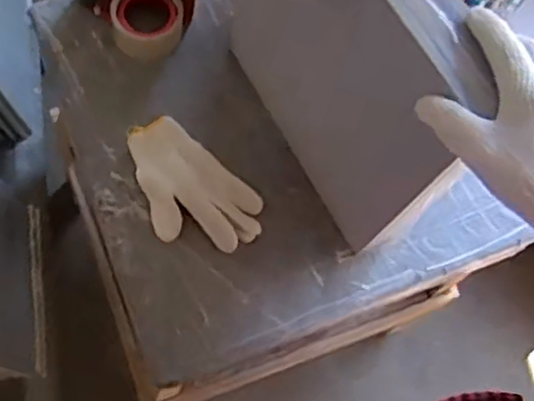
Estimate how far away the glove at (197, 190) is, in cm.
73.2
